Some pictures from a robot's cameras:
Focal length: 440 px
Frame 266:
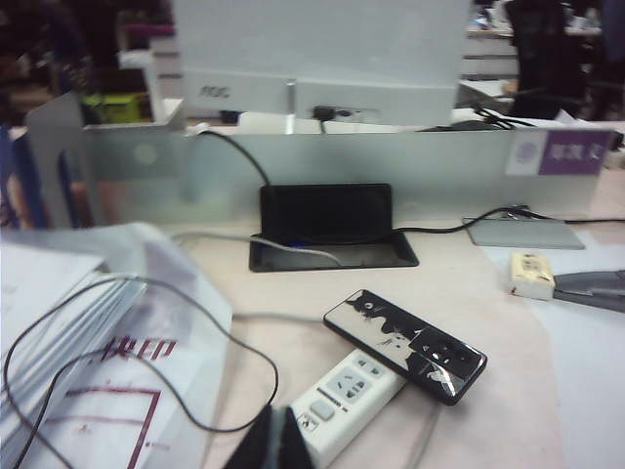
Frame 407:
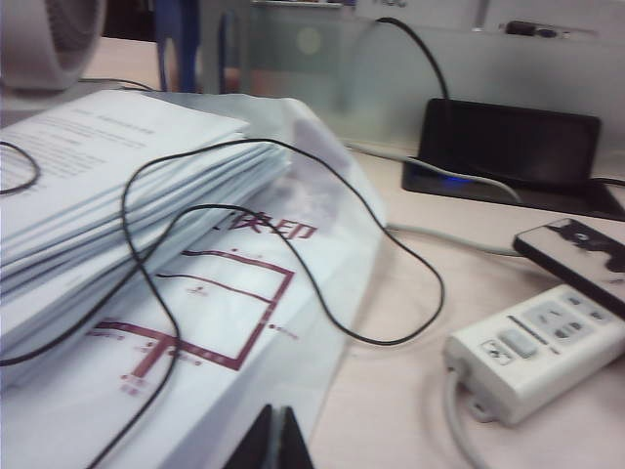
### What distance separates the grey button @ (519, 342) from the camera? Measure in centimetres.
27.7 cm.

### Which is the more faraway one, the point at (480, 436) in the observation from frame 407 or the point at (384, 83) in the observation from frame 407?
The point at (384, 83) in the observation from frame 407.

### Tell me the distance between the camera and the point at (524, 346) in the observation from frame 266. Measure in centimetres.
54.5 cm.

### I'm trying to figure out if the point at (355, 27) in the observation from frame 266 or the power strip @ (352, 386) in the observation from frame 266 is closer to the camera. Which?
The power strip @ (352, 386) in the observation from frame 266.

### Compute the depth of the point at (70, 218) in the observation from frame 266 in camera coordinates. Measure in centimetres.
64.6 cm.

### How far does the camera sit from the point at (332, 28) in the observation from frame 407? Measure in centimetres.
60.4 cm.

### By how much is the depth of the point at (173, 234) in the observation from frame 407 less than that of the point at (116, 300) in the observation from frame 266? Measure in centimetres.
16.7 cm.

